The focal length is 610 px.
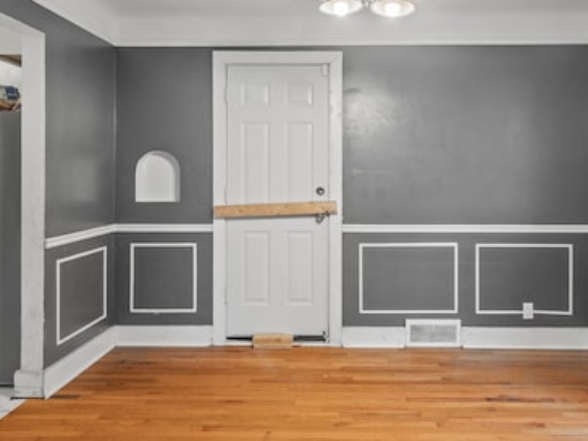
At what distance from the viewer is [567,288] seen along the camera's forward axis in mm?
4501

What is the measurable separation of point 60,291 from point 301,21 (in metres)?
2.55

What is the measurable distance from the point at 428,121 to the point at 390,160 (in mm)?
415

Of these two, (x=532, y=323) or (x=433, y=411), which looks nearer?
(x=433, y=411)

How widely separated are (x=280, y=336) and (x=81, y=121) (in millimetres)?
2086

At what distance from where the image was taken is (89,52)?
435cm

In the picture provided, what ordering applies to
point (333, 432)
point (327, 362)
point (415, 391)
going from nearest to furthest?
point (333, 432) → point (415, 391) → point (327, 362)

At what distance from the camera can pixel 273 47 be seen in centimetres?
472

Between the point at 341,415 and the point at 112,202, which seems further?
the point at 112,202

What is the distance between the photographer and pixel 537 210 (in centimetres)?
452

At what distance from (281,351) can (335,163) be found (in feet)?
4.85

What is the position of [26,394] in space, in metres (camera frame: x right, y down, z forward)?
(-1.54, 1.02, 3.66)

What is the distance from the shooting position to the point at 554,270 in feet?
14.8

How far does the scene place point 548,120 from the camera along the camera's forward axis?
14.8 feet

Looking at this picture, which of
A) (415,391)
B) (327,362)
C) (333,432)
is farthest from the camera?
(327,362)

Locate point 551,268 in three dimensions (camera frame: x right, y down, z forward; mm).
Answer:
(1973, 371, 4519)

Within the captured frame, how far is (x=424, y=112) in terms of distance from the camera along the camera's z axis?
4.61 meters

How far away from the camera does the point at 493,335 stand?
4560mm

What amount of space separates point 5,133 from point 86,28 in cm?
102

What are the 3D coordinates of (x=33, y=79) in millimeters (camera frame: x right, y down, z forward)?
(-1501, -811, 3693)

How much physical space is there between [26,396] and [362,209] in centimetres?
257

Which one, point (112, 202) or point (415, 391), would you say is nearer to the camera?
point (415, 391)

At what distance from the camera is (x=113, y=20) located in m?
4.70
